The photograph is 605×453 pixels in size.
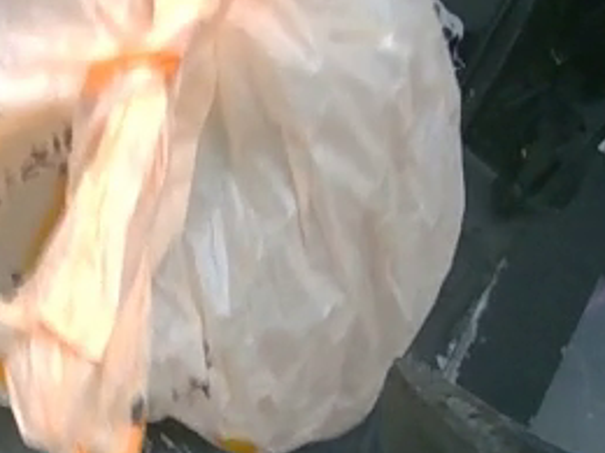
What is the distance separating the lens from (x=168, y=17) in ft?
0.75

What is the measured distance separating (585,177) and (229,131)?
0.37 m

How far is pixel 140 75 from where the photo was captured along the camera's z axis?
225mm

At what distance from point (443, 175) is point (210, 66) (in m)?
0.09

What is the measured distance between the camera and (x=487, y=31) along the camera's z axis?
23.14 inches

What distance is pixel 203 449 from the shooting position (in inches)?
18.15

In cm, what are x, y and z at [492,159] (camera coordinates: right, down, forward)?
(9.9, -3.6, 56.2)

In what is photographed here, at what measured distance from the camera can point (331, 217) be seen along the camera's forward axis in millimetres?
283

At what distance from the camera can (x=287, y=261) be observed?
285 mm

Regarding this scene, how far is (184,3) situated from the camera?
0.23m

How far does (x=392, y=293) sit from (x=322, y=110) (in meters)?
0.07

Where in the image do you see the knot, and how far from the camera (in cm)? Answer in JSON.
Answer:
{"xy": [150, 75], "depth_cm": 22.6}

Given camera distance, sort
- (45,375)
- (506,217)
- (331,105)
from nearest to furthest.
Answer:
(45,375)
(331,105)
(506,217)

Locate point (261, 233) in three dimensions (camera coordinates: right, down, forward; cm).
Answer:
(-1.2, 0.2, 28.0)

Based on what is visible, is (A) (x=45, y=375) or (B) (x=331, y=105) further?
(B) (x=331, y=105)

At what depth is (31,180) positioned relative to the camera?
234 millimetres

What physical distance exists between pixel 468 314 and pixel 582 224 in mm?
93

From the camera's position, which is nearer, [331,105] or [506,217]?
[331,105]
